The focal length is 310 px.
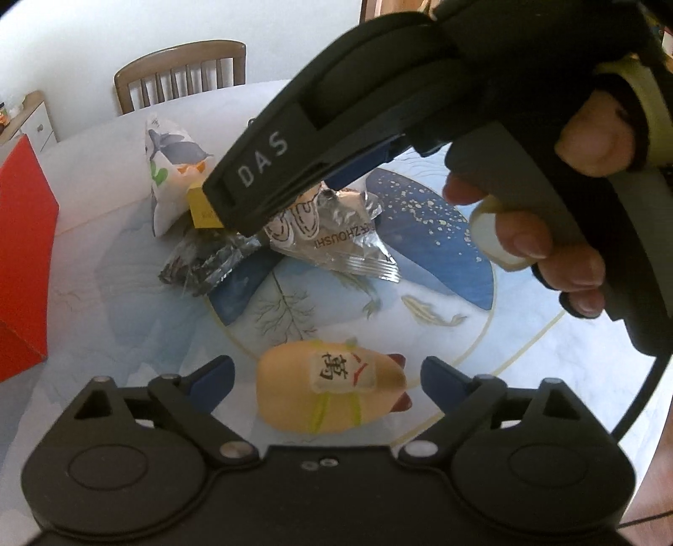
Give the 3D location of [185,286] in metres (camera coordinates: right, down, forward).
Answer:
(-0.100, 0.000, 0.201)

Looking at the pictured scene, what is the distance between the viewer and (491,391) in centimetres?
8.3

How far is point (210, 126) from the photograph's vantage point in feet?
1.213

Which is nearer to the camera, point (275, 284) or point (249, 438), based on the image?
point (249, 438)

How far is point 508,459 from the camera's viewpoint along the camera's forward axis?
5.1cm

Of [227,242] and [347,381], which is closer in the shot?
[347,381]

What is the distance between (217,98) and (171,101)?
90 millimetres

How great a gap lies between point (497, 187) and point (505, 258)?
0.103 feet

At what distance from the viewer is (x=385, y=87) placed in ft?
0.175

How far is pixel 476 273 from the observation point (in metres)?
0.248

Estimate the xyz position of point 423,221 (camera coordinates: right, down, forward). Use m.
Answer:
(0.087, -0.061, 0.280)

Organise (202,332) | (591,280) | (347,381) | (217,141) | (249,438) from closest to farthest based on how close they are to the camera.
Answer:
(591,280), (347,381), (249,438), (202,332), (217,141)

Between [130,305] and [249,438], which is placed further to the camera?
[130,305]

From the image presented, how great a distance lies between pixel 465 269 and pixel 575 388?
143 millimetres

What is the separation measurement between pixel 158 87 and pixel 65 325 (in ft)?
3.273

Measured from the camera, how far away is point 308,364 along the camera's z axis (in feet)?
0.450

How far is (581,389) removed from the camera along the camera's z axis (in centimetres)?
18.6

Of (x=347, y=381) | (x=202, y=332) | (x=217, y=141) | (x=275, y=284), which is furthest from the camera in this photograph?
(x=217, y=141)

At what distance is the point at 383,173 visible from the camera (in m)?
0.322

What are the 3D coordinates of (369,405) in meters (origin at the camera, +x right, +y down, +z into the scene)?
(0.018, 0.054, 0.136)

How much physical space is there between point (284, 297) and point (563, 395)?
179 mm

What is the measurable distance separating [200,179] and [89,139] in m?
0.379

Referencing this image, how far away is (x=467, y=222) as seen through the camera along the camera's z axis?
287mm
